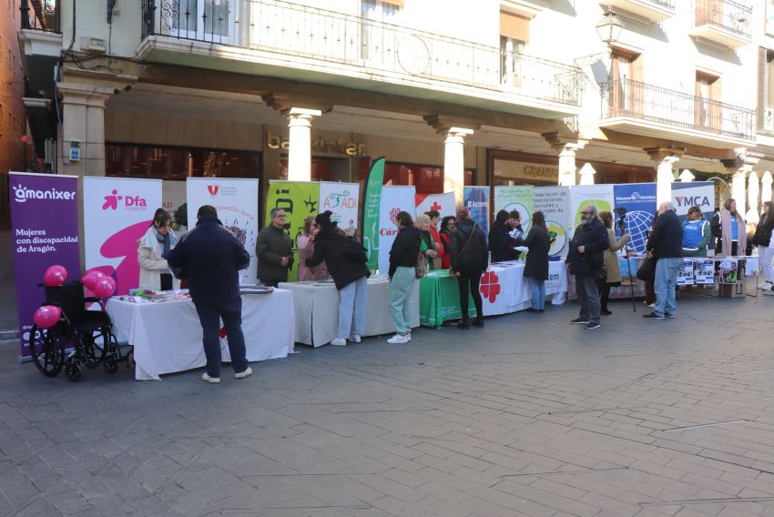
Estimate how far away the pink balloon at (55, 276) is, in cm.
679.7
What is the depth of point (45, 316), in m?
6.574
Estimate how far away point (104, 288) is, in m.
6.922
